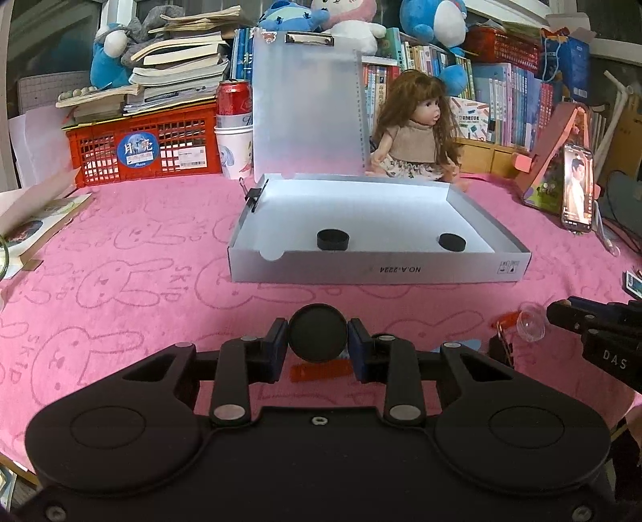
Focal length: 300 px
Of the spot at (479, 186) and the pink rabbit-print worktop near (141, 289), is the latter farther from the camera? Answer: No
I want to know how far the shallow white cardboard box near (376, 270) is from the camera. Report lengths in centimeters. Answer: Estimated at 25.6 cm.
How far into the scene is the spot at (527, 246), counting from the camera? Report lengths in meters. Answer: About 0.355 m from the camera.
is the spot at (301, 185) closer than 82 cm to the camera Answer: Yes
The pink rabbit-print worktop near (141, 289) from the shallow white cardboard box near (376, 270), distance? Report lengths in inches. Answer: My estimate is 8.5 in.
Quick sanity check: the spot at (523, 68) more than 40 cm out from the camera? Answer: Yes
